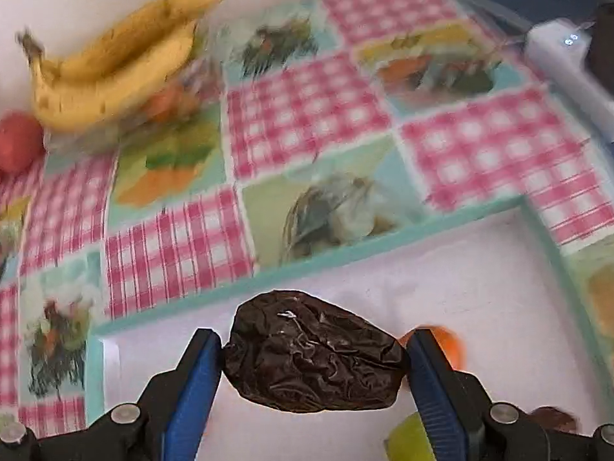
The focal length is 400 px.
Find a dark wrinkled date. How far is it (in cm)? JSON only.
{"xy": [296, 352], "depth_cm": 10.4}
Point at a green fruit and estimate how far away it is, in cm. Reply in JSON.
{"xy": [410, 454], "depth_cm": 15.5}
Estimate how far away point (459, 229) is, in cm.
21.8
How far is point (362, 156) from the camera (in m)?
0.268
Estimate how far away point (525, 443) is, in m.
0.063
